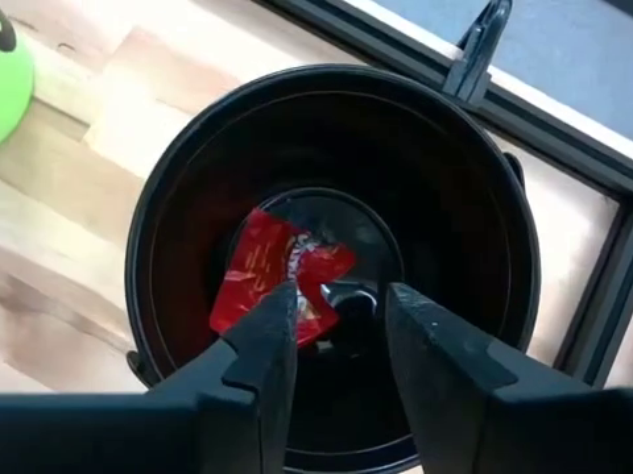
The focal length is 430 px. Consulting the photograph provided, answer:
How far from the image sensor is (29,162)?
26.0 centimetres

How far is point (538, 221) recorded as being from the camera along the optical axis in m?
0.279

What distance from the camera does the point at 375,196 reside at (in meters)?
0.260

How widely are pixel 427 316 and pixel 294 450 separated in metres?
0.089

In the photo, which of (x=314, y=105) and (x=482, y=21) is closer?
(x=314, y=105)

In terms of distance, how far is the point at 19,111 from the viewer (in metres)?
0.257

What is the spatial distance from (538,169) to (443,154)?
0.135 metres

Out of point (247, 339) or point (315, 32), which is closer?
point (247, 339)

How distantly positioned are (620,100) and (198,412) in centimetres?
154.0

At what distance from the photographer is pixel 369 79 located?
16.2 centimetres

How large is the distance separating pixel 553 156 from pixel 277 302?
0.833ft

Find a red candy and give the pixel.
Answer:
[274, 275]

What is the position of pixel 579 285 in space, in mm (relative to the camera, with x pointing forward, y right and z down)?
(275, 169, 31)

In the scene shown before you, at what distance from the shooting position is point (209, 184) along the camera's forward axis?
0.625 ft

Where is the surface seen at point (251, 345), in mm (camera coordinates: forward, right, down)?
(73, -11, 18)

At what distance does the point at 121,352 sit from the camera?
24.9 cm

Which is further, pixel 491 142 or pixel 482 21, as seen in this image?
pixel 482 21

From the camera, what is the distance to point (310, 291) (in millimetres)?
237
